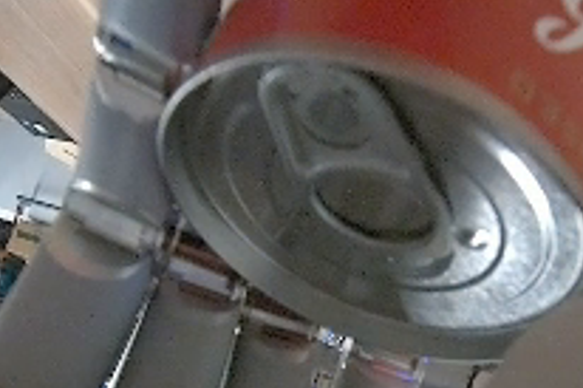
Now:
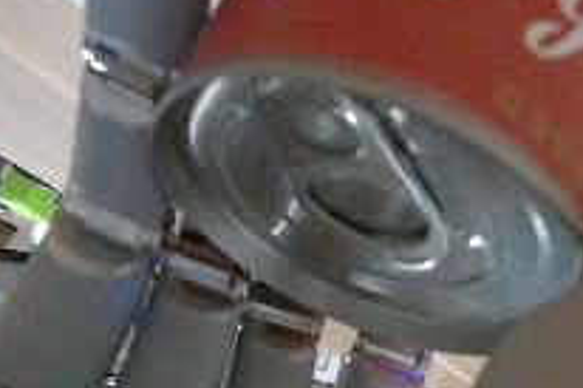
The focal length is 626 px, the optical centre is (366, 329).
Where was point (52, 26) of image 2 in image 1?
out of view
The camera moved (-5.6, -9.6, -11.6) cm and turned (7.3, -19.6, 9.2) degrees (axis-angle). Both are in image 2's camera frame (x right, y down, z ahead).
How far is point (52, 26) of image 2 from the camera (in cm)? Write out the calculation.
In image 1: out of view, so can't triangulate
Estimated depth ≈ 30.9 cm
